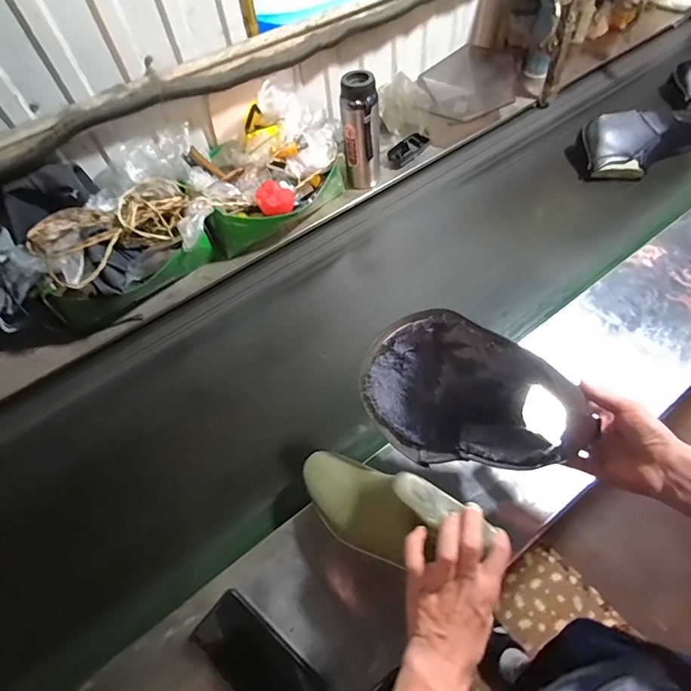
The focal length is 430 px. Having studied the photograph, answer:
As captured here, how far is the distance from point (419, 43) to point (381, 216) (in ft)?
1.425

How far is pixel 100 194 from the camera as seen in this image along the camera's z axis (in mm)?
808

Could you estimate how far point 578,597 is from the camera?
1211 mm

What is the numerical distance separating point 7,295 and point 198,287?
0.317 metres

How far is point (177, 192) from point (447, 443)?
2.211 ft

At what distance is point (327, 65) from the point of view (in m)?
0.951

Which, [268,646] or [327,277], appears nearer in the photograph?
[268,646]

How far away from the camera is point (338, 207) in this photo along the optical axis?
39.62 inches

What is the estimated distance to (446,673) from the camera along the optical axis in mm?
387

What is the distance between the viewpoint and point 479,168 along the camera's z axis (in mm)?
1087

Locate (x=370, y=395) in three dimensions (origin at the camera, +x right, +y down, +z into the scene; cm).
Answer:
(3.3, 6.7, 57.8)

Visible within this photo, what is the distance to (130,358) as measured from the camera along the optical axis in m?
0.768

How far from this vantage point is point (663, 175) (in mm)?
970

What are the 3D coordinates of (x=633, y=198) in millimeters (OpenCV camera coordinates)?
(657, -337, 985)

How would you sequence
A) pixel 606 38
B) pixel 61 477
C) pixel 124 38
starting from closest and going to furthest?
1. pixel 61 477
2. pixel 124 38
3. pixel 606 38

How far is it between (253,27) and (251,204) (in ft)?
1.032

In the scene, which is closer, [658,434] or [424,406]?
[658,434]

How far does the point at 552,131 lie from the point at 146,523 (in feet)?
4.109

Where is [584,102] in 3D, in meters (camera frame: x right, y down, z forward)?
(0.627, -0.639, 1.131)

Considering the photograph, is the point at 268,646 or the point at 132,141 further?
the point at 132,141

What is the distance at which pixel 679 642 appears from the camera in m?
1.104

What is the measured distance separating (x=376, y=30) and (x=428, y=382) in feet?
2.794

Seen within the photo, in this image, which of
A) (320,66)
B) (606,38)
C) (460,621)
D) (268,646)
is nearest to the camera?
(460,621)
